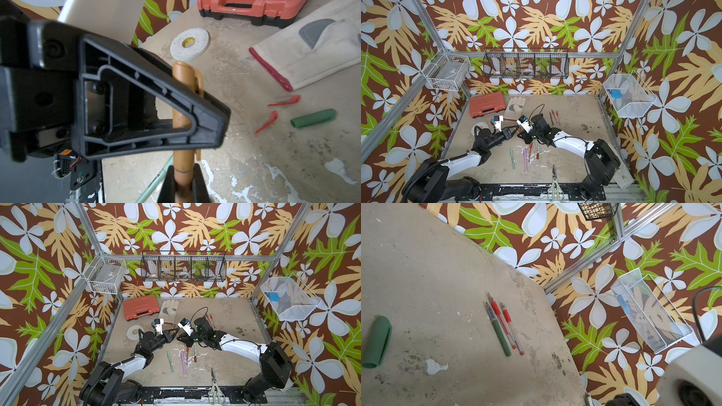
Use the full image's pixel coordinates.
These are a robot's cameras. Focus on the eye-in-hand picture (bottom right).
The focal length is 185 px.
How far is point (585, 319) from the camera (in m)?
0.820
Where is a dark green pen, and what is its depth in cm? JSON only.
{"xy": [501, 337], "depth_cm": 39.4}
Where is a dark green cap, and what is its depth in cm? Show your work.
Position in the image: (375, 341)
Edge pixels: (367, 368), (385, 317)
Apparent span = sqrt((385 - 367)**2 + (368 - 317)**2) = 54 px
True span ~ 5.7 cm
Depth = focal length * true span / apparent span = 185 * 5.7 / 54 = 19.5 cm
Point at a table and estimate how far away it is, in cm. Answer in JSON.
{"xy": [426, 269], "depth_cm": 31.3}
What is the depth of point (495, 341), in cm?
38.1
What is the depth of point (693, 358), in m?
0.087
